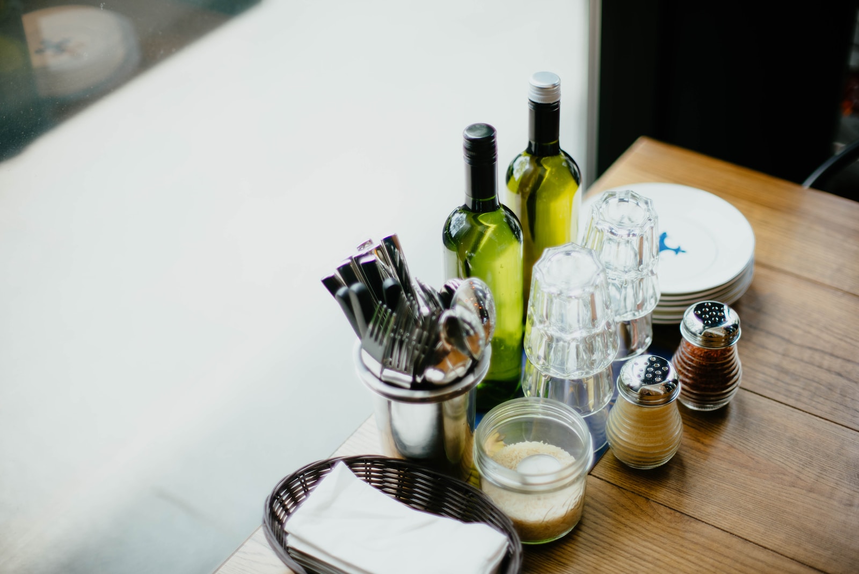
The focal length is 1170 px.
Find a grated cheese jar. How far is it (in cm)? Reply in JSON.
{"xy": [534, 466], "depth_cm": 100.1}
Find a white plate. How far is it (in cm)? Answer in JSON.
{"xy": [698, 238], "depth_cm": 128.5}
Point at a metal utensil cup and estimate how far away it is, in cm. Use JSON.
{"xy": [427, 418], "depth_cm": 97.6}
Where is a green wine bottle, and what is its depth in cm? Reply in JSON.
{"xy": [489, 260], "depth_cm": 104.4}
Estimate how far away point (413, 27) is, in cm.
145.3
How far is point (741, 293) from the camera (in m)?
1.23
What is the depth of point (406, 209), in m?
1.57
